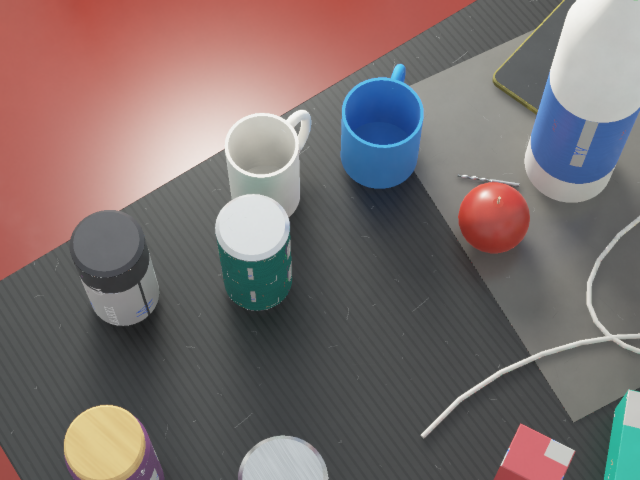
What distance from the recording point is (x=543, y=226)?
4.083ft

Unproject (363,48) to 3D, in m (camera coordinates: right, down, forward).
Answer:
(0.079, -0.347, 2.282)

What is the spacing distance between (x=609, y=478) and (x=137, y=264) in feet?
1.493

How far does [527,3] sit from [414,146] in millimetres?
258

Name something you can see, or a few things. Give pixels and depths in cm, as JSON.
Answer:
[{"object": "can", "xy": [255, 251], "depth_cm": 110.0}, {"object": "mug", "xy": [267, 154], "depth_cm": 125.1}]

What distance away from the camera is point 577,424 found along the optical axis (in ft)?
3.802

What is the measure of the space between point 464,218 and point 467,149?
11.2 cm

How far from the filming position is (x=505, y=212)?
1182 mm

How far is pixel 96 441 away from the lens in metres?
1.014

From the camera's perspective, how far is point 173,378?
117.8 cm

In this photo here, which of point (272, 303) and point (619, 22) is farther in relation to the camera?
point (272, 303)

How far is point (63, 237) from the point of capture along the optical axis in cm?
211.7

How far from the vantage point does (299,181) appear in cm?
123.0

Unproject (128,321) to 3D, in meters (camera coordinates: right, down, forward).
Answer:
(-0.181, 0.077, 1.187)

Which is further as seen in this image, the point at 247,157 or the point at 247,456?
the point at 247,157

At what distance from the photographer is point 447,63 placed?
4.362ft

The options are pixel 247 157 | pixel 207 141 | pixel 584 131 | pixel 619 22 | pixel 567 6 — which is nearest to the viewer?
pixel 619 22

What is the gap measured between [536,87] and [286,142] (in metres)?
0.280
